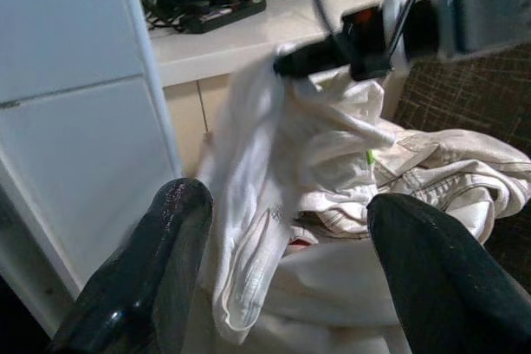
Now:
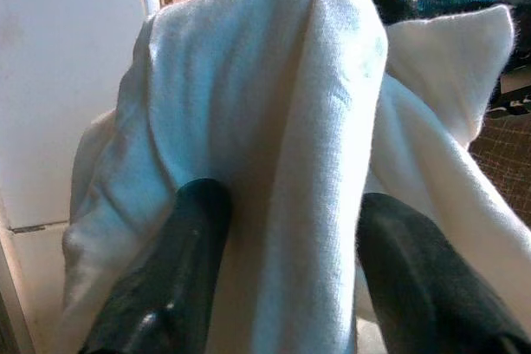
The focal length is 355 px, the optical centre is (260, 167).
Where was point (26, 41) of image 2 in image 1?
out of view
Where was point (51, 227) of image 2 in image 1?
[27, 104]
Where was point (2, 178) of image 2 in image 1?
out of view
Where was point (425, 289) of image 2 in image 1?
on the gripper
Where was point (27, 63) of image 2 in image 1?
out of view
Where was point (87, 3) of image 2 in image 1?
out of view
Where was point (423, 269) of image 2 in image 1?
on the gripper
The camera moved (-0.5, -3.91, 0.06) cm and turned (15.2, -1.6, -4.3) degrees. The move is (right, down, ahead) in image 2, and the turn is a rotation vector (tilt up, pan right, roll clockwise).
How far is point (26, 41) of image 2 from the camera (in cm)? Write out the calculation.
Same point in image 1: out of view, so can't triangulate
Depth ≈ 24.7 cm
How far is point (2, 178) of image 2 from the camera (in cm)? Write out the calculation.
Same point in image 1: out of view, so can't triangulate
Depth ≈ 27.0 cm
